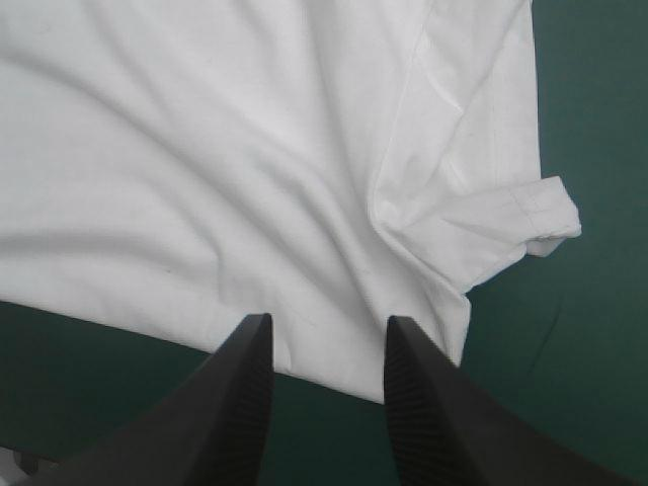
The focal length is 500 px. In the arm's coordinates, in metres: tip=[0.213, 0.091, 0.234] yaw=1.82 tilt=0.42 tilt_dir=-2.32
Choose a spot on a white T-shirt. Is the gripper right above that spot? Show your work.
White T-shirt: pixel (318, 164)
Where the gripper would land: (383, 285)
Gap right in the image: about -0.040 m
Gap up in the image: about 0.060 m
Image right, in the arm's axes = (cos(yaw), sin(yaw)) = (cos(1.82), sin(1.82)) = (-0.247, 0.969)
Image up, in the arm's axes = (-sin(yaw), cos(yaw)) = (-0.969, -0.247)
Move = gap right * image right + gap up * image up = -0.040 * (-0.247, 0.969) + 0.060 * (-0.969, -0.247) = (-0.048, -0.054) m
Target = tip + move = (0.213, 0.091) + (-0.048, -0.054) = (0.165, 0.037) m
Length of the move = sqrt((-0.048)^2 + (-0.054)^2) = 0.072 m
Lined up (within 0.02 m)? 0.072 >= 0.02, so no
